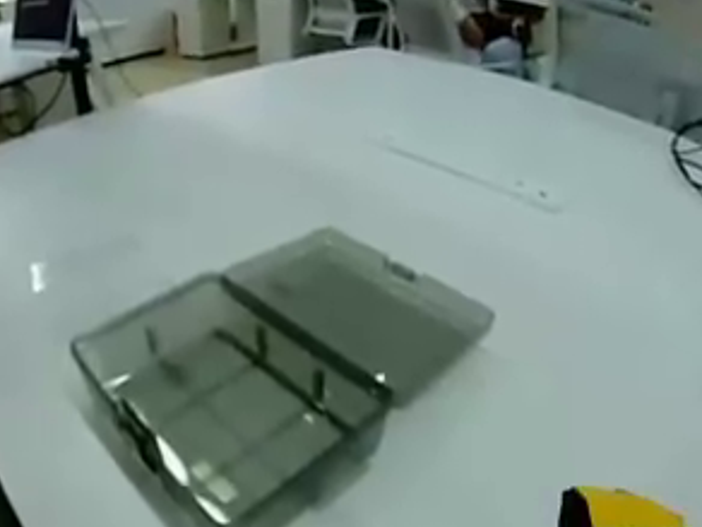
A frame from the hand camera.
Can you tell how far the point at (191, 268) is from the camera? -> The camera is 42.8 cm from the point at (191, 268).
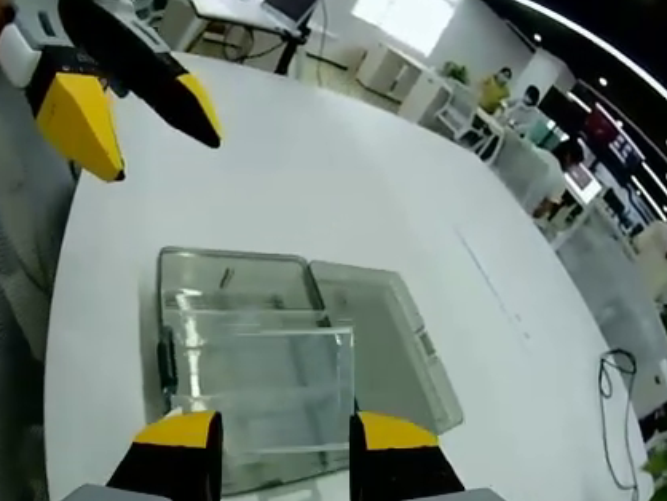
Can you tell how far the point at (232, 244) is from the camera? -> The camera is 30.5 cm from the point at (232, 244).
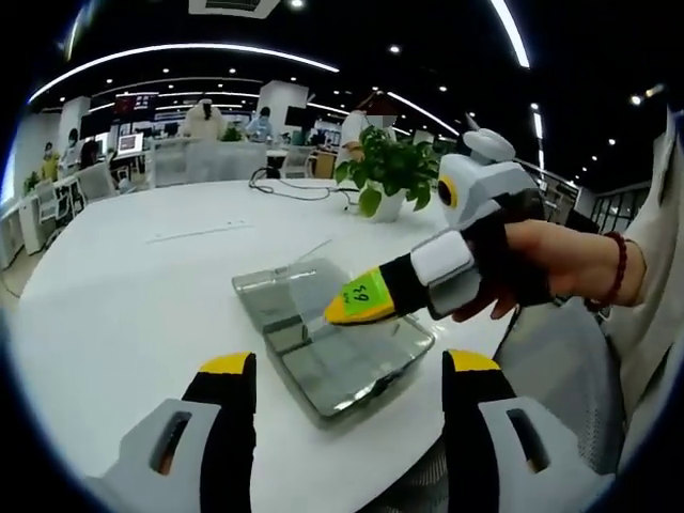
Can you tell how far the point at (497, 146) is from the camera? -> The camera is 13.0 cm from the point at (497, 146).
